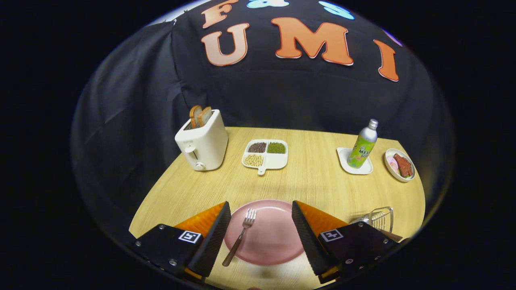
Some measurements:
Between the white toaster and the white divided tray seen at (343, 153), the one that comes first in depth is the white toaster.
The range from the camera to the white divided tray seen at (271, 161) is 0.451 m.
